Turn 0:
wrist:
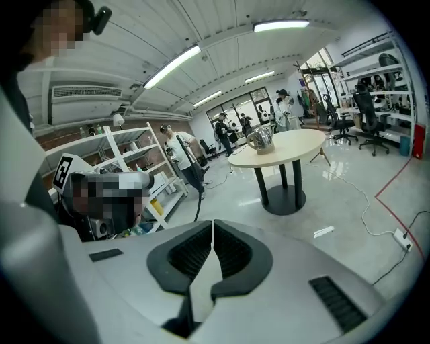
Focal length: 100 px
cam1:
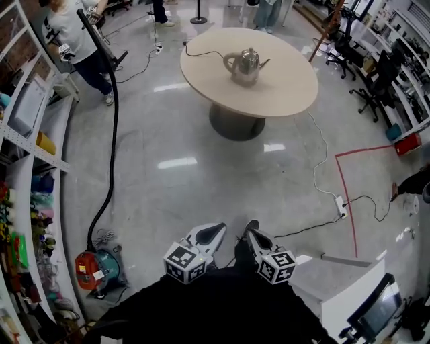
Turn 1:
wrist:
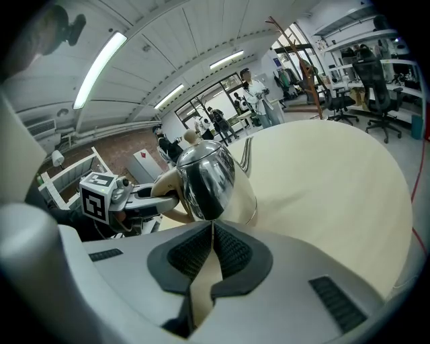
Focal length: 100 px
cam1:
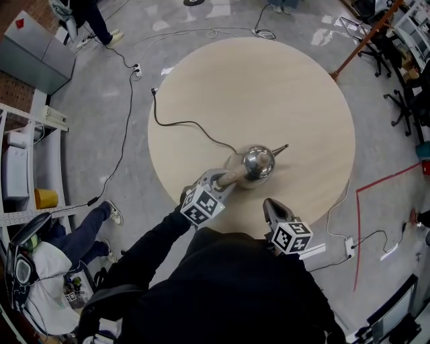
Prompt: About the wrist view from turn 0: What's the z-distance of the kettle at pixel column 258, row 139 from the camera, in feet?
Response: It's roughly 2.6 ft from the lens.

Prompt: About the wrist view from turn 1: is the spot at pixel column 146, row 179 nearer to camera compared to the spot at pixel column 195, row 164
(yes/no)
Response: No

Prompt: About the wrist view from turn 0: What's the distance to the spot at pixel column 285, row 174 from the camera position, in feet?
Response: Close to 4.1 ft.

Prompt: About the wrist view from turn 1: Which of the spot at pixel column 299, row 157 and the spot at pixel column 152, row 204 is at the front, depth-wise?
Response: The closer one is the spot at pixel column 152, row 204.

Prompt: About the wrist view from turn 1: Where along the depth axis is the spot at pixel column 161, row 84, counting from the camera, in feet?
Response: 7.5 ft from the camera.

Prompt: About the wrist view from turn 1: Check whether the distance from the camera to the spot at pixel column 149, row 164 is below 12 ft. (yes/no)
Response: Yes

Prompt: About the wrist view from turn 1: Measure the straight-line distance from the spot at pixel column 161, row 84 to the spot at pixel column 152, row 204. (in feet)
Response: Somewhere around 12.1 ft.

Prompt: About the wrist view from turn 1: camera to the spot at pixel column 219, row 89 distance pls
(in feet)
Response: About 13.2 ft.

